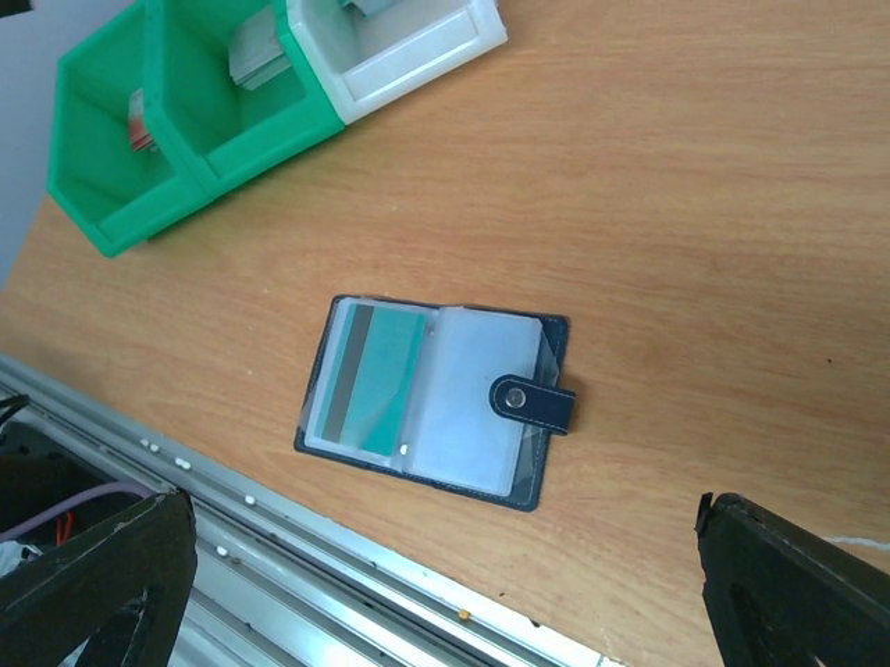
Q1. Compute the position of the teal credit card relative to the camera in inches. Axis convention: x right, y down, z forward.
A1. (-1.5, 0.4, 13.0)

